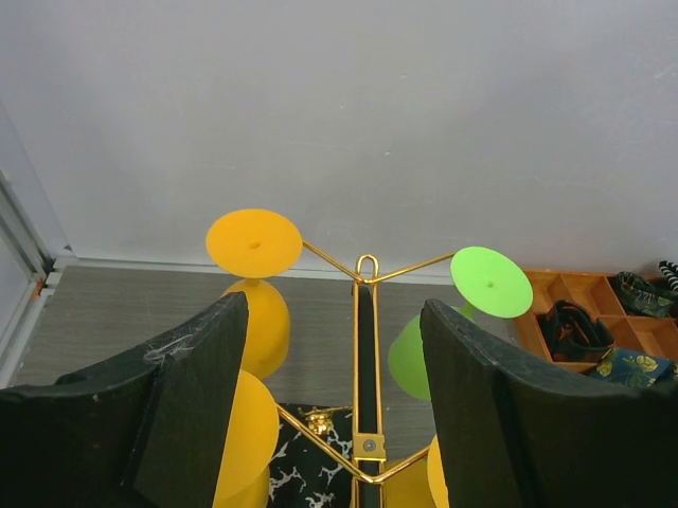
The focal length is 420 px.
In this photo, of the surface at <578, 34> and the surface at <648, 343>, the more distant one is the surface at <648, 343>.
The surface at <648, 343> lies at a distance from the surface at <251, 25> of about 76 cm.
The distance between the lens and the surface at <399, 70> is 44 cm.
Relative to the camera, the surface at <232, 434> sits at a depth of 23 cm.
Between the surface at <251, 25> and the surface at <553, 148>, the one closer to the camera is the surface at <251, 25>.
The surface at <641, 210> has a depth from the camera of 63 cm.
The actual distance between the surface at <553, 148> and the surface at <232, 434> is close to 51 cm.
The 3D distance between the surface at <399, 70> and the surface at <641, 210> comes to 46 cm.
